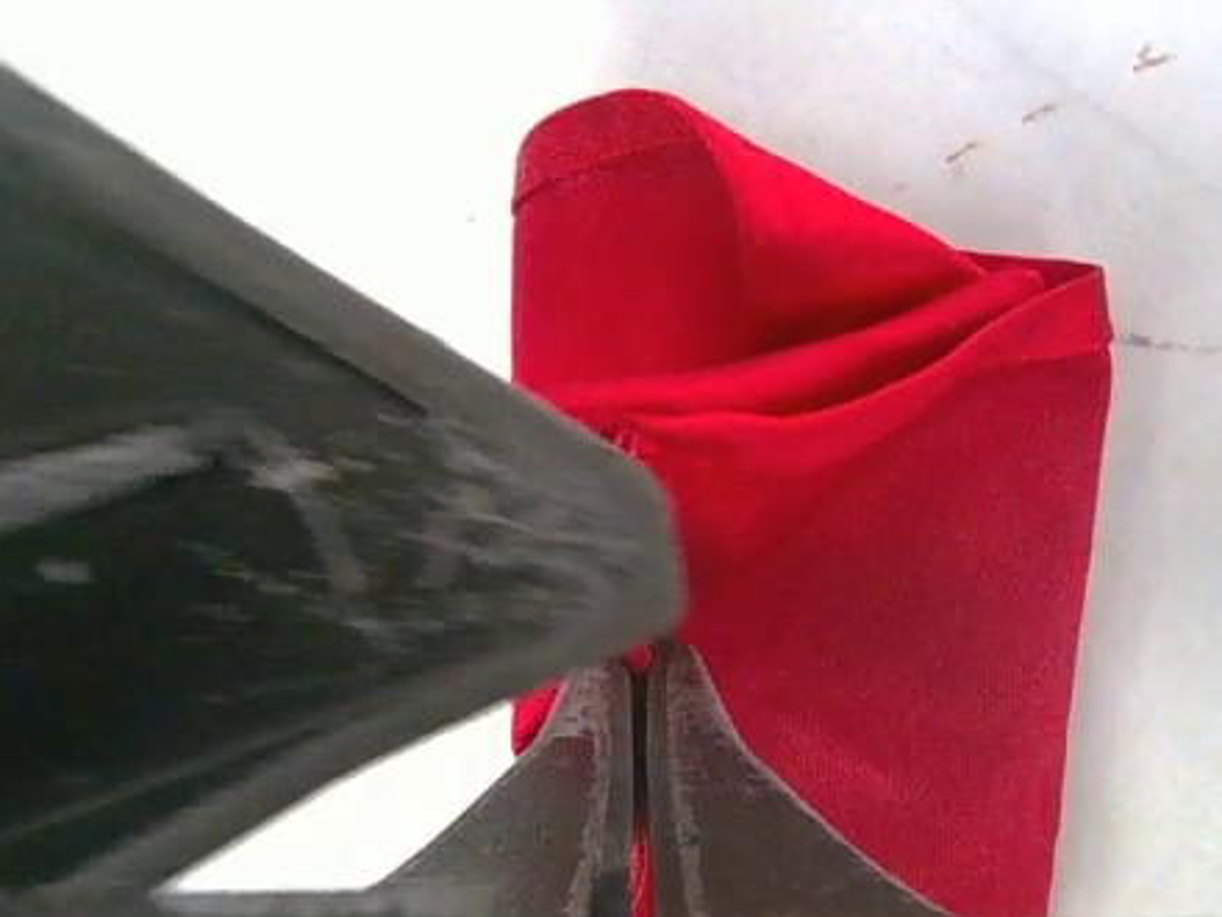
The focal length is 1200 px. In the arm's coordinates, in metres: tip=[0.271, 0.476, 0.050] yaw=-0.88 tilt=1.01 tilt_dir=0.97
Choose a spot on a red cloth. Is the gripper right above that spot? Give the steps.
Red cloth: at (845, 373)
Spot straight below the gripper: (641, 669)
Gap right in the picture ≈ 0.024 m
Gap up in the picture ≈ 0.037 m
Picture right, in the arm's axes = (cos(yaw), sin(yaw)) = (cos(-0.88), sin(-0.88)) = (0.637, -0.771)
Picture up, in the arm's axes = (-sin(yaw), cos(yaw)) = (0.771, 0.637)
Move = gap right · picture right + gap up · picture up = 0.024 · (0.637, -0.771) + 0.037 · (0.771, 0.637) = (0.044, 0.005) m
Goal = tip + move = (0.271, 0.476) + (0.044, 0.005) = (0.315, 0.481) m
Distance to move = √(0.044² + 0.005²) = 0.044 m
Lined up (within 0.02 m)? 0.044 ≥ 0.02, so no
